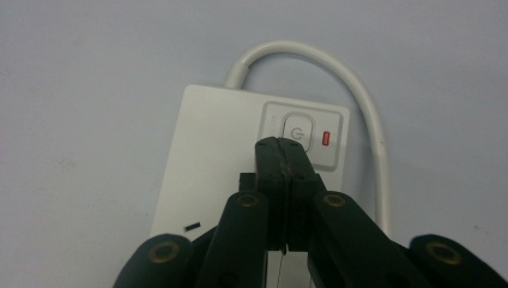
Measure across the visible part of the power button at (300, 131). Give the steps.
Actual span ≈ 1.2 cm
Edges: (284, 130), (310, 133)
Span in the image = √((310 − 284)² + (133 − 130)²) = 26 px
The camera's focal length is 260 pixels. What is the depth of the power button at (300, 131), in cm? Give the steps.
Distance = focal length × actual span / span in the image = 260 × 1.2 / 26 = 12.0 cm
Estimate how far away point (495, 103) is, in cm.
14.4
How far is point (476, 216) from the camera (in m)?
0.134
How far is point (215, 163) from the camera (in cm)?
12.5
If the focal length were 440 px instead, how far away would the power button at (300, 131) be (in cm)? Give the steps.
Distance = focal length × actual span / span in the image = 440 × 1.2 / 26 = 20.3 cm
